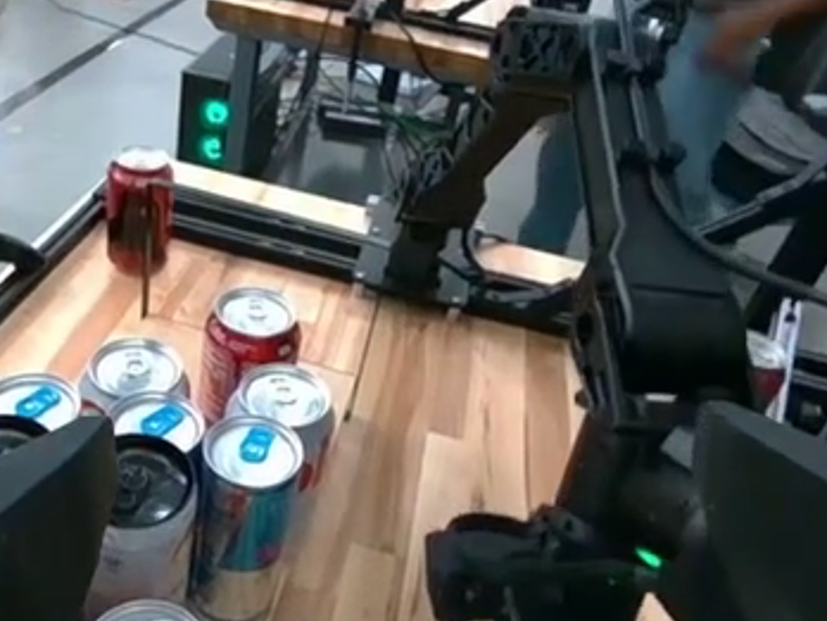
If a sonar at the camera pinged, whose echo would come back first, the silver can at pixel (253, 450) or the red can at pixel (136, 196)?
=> the silver can
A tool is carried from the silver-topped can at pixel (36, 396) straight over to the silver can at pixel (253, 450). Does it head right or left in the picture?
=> right
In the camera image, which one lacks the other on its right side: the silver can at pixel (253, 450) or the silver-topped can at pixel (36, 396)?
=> the silver can
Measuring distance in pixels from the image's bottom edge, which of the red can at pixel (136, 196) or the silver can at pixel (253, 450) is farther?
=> the red can
